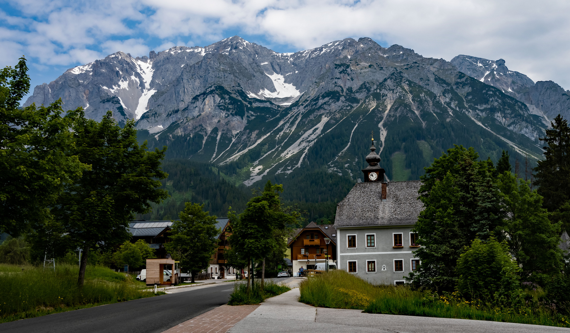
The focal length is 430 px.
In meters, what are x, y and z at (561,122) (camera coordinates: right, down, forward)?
(32.03, -5.06, 50.25)

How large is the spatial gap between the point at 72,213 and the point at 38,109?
690 centimetres

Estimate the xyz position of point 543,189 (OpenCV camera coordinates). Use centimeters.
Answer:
(2936, 264, 4925)

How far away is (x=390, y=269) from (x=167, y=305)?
31.3m

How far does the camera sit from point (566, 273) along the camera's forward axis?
60.0 ft

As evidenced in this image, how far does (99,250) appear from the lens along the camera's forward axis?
1035 inches

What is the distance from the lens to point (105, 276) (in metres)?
36.1

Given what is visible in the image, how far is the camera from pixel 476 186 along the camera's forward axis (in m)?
26.0

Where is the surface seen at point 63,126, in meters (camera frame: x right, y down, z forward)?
(-9.13, -1.65, 17.89)

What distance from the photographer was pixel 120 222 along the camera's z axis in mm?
24531

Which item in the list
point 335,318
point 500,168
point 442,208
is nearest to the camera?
point 335,318

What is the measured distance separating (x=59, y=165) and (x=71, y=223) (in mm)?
6274

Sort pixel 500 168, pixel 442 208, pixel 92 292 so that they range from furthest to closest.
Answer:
1. pixel 500 168
2. pixel 442 208
3. pixel 92 292

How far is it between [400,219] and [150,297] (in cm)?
2853

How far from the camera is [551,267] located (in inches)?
1153

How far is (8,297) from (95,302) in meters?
5.62

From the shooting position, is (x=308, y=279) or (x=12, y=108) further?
(x=308, y=279)

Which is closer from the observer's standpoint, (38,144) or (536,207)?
(38,144)

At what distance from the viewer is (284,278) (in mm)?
63750

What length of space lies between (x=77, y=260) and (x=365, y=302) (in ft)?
107

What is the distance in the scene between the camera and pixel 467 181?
26828 mm

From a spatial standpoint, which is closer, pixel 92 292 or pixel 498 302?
pixel 498 302

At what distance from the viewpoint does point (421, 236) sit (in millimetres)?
29109
